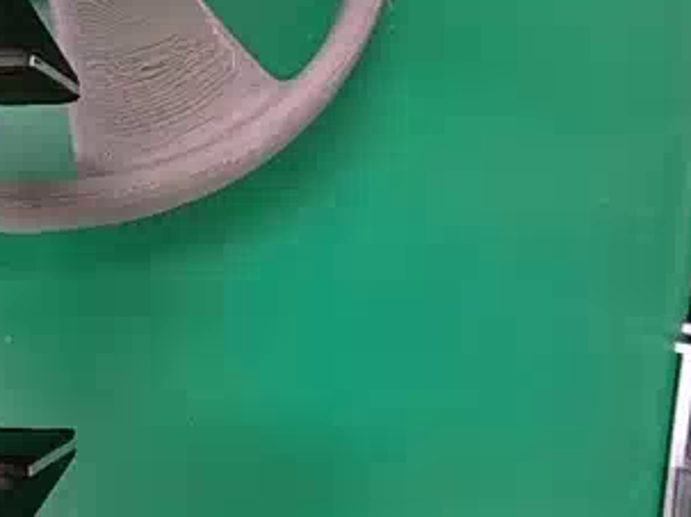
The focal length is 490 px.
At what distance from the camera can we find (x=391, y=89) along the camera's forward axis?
0.298m

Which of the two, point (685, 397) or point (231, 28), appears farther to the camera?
point (685, 397)

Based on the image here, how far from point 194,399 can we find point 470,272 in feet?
0.596

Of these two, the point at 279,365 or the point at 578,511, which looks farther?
the point at 578,511

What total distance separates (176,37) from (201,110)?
0.039 m

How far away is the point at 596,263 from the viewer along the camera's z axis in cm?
35.2

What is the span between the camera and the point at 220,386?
0.259 m

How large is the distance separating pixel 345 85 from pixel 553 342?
21.3 centimetres

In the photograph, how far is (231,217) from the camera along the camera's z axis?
264mm

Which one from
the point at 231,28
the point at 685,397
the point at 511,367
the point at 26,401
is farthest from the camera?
the point at 685,397

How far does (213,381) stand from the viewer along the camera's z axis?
0.846 ft

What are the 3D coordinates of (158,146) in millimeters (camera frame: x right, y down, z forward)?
(-96, -57, 246)

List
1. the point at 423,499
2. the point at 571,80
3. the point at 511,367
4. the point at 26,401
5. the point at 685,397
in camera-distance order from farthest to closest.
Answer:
the point at 685,397
the point at 571,80
the point at 511,367
the point at 423,499
the point at 26,401

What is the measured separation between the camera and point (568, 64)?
1.129 ft

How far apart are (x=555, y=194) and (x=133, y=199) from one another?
26.6 cm

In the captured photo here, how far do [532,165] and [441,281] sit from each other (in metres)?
0.103

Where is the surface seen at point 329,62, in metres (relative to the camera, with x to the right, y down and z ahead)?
(-0.009, -0.103, 0.259)

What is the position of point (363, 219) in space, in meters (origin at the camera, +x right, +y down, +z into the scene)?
(0.010, -0.022, 0.289)

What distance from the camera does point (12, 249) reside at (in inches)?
8.95

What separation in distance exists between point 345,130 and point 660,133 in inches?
9.71

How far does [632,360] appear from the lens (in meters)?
0.363

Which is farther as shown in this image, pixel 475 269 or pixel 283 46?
pixel 475 269

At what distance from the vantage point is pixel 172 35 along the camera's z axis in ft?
0.817
